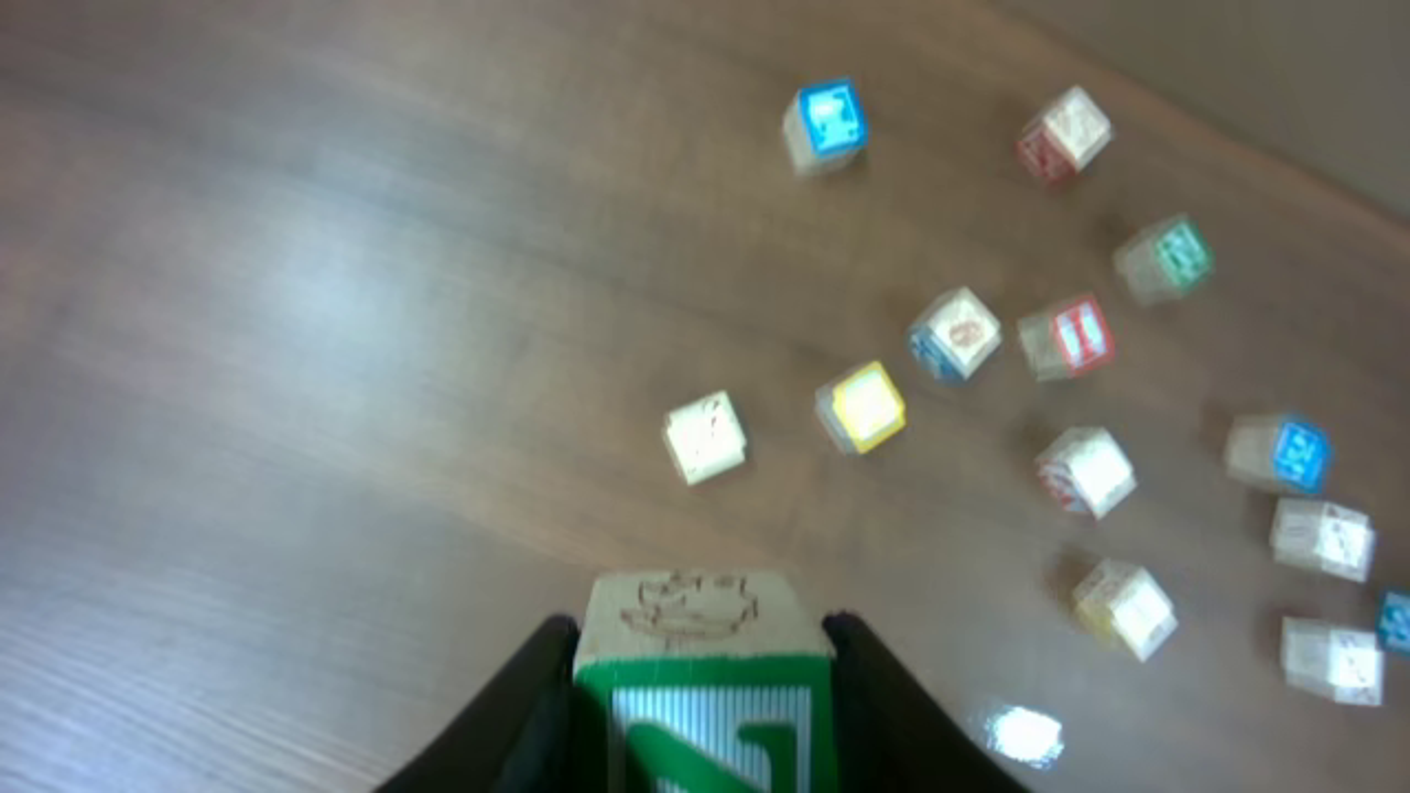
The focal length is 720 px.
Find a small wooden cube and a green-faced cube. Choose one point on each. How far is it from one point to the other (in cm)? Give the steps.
Small wooden cube: pixel (957, 333), depth ≈ 36.5 cm
Green-faced cube: pixel (1162, 261), depth ≈ 38.6 cm
Offset in the image plane ≈ 12.7 cm
Depth offset = 38.6 - 36.5 = 2.1 cm
Straight-line distance = √(offset in the image plane² + depth offset²) = √(12.7² + 2.1²) = 12.9 cm
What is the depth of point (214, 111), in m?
0.35
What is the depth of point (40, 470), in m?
0.33
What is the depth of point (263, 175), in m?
0.35
